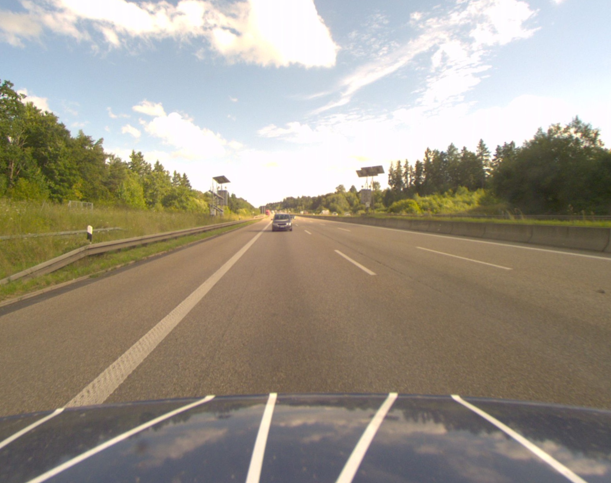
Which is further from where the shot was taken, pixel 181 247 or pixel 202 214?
pixel 202 214

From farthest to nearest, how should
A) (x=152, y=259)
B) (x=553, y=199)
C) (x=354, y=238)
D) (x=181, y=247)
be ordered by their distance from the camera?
(x=553, y=199)
(x=354, y=238)
(x=181, y=247)
(x=152, y=259)

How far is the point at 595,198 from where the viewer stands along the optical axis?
41.7 metres

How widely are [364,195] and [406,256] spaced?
120 ft

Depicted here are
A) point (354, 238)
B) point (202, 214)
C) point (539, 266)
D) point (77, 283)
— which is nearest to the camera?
point (77, 283)

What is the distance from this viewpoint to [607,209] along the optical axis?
39.0 meters

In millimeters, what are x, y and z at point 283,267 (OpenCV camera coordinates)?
(-746, 771, 11138)

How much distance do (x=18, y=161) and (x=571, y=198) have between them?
75250 mm

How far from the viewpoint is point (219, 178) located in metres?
47.2

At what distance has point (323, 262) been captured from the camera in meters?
12.2

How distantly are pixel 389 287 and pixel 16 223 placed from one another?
15.9 meters

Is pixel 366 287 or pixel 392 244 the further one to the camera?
pixel 392 244

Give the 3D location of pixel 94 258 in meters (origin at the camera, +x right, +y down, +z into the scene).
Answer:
(-6.41, 0.50, 10.23)

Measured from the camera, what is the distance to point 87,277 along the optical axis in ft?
30.1

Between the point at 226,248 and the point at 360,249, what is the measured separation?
255 inches

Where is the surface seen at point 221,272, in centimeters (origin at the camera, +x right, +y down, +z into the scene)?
(-253, 88, 1035)

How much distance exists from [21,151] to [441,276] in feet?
213

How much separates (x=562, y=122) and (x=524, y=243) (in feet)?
129

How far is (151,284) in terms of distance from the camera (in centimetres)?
866

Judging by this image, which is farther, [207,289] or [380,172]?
[380,172]

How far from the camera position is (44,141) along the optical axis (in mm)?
59663

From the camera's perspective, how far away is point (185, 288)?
8.14 meters

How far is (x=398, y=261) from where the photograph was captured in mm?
11991
